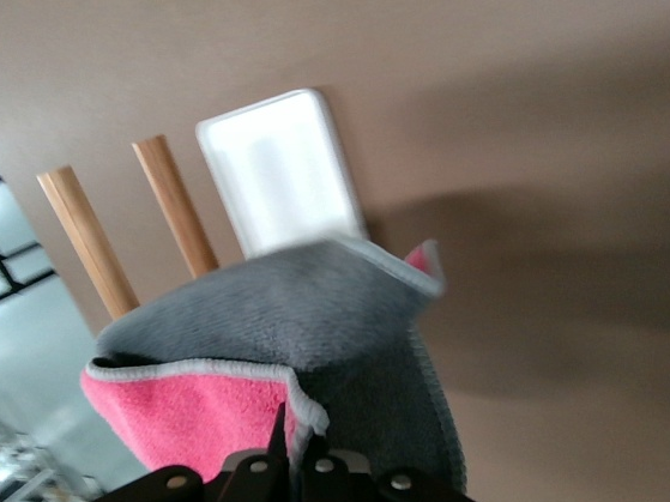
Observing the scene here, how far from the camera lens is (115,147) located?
393 mm

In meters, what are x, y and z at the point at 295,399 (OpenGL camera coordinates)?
(-0.012, -0.043, -0.135)

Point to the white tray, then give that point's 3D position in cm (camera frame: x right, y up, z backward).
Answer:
[279, 170], at (-3.6, 5.2, -30.4)

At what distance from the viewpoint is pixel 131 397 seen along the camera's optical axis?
0.17 metres

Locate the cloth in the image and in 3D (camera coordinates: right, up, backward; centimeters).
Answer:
(305,357), at (-0.9, -3.3, -14.2)

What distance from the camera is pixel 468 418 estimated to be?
0.32 metres

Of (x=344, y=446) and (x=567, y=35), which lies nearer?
(x=344, y=446)

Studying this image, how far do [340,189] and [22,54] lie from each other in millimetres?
331

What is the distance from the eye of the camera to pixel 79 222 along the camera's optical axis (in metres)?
0.22

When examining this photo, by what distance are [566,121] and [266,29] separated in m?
0.17

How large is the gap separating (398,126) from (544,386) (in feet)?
0.58

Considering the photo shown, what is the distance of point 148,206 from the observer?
1.335ft

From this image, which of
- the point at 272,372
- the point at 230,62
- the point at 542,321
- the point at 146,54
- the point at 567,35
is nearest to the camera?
the point at 272,372

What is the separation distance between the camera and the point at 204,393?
160 mm

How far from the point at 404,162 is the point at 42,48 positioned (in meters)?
0.33

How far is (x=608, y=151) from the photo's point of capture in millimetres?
204

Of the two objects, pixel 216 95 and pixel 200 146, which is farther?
pixel 200 146

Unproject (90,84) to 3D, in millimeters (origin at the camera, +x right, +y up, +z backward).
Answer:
(-197, 134, -371)

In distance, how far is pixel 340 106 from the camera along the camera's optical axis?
0.26 m
